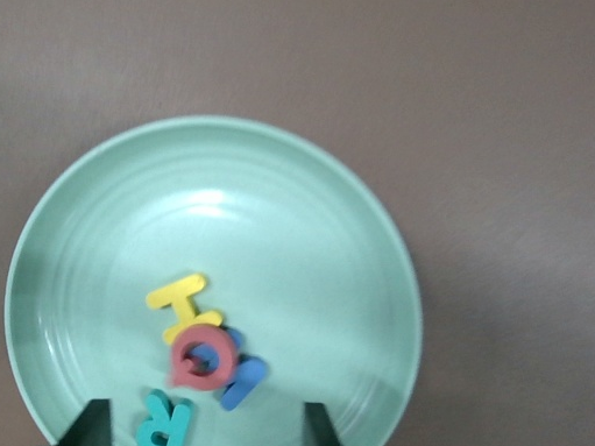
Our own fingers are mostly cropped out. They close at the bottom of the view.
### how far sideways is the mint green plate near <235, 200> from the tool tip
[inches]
right 0.4 inches

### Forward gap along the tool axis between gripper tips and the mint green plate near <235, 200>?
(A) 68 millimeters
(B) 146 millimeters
(A) 68 millimeters

